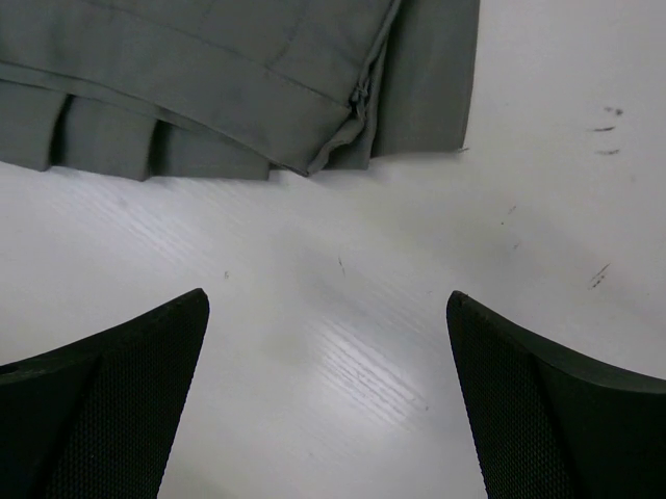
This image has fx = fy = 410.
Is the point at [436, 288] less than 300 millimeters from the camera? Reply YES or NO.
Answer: YES
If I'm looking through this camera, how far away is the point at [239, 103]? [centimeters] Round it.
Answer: 21
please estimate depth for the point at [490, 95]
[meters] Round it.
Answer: 0.23
